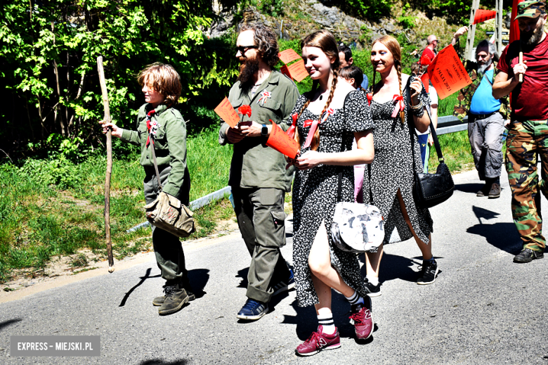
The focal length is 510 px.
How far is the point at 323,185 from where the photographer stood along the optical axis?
10.6 feet

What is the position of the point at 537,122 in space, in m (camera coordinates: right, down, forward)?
(2.47, -0.56, 4.77)

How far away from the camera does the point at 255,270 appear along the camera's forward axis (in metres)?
3.99

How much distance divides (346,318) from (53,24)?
23.4 feet

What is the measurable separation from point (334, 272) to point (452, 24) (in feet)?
109

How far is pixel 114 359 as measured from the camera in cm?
338

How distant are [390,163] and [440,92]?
0.71 metres

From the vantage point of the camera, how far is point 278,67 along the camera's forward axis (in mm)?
16422

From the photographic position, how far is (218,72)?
12484 millimetres

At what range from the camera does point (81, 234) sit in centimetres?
614

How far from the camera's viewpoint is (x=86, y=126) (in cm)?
950

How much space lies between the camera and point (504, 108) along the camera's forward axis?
24.7ft

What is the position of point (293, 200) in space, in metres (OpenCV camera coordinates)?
(0.13, 0.12, 3.45)

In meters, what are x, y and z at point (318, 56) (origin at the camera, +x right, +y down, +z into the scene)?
(0.27, -0.77, 3.11)

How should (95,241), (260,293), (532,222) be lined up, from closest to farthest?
1. (260,293)
2. (532,222)
3. (95,241)

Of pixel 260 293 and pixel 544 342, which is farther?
pixel 260 293

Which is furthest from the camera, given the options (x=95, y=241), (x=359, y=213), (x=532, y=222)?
(x=95, y=241)

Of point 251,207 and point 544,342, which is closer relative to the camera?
point 544,342

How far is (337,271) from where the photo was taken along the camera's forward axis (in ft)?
10.4

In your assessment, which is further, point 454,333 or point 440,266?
point 440,266

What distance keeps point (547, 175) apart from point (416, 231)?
5.08ft

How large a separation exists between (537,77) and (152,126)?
3.51 metres

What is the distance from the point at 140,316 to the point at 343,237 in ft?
6.50
